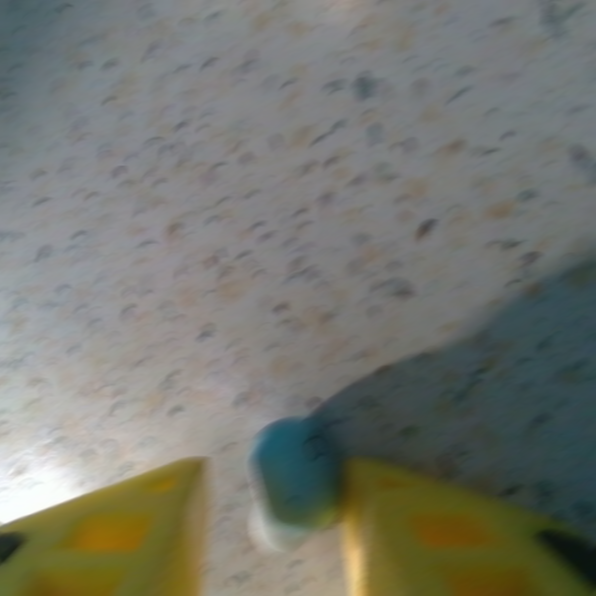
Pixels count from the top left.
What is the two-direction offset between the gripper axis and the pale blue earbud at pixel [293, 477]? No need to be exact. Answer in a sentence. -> Relative to where the gripper currently aims, the pale blue earbud at pixel [293, 477] lies 3 millimeters to the right and 3 millimeters up.
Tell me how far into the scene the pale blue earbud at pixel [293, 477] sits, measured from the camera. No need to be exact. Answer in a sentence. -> The pale blue earbud at pixel [293, 477] appears at a camera distance of 90 millimeters.
